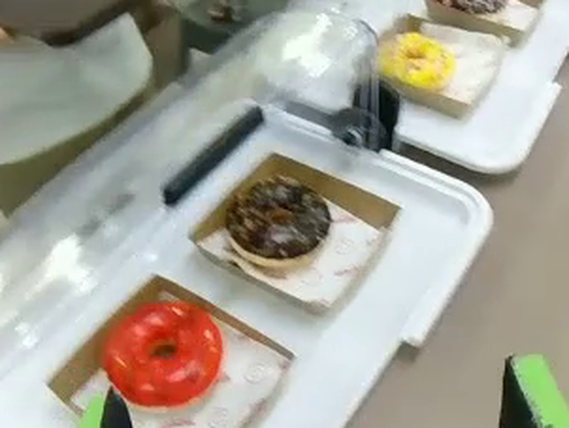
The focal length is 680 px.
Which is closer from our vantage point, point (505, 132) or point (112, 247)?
point (112, 247)

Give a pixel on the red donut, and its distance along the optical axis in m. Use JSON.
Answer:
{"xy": [162, 351], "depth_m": 0.505}

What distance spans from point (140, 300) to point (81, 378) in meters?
0.079

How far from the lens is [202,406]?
1.641 feet

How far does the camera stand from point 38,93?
33.22 inches

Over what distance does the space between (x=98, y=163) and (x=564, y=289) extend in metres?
0.410

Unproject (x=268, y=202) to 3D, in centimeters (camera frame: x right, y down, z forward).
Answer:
(-1.4, -1.0, 60.3)

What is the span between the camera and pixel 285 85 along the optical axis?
1.505 ft

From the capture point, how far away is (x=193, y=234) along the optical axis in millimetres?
587

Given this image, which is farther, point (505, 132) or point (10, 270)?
point (505, 132)

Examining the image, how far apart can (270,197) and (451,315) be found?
190 mm

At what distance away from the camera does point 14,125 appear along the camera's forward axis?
0.861 meters

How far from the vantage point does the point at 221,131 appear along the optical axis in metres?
0.425

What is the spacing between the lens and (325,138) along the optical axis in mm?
676

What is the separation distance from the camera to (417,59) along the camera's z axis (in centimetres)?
75.4

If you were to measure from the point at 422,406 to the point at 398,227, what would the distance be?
0.574ft

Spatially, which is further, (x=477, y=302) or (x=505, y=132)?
(x=505, y=132)

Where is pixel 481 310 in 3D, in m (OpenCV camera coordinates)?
(0.168, 0.082, 0.564)
